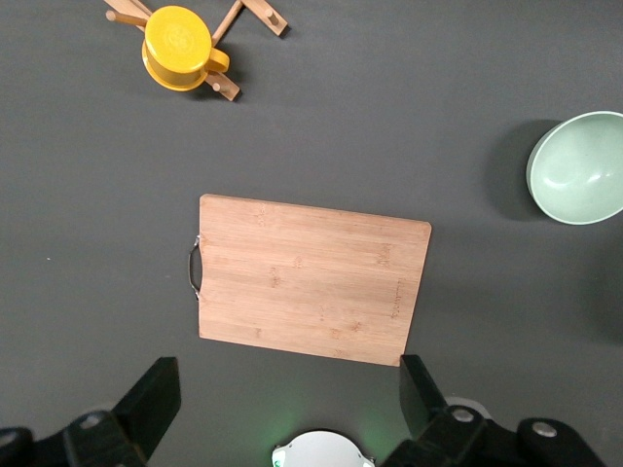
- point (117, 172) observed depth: 54.8 cm.
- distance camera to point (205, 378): 65.0 cm.
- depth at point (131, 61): 49.8 cm.
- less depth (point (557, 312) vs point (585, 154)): Point (585, 154).
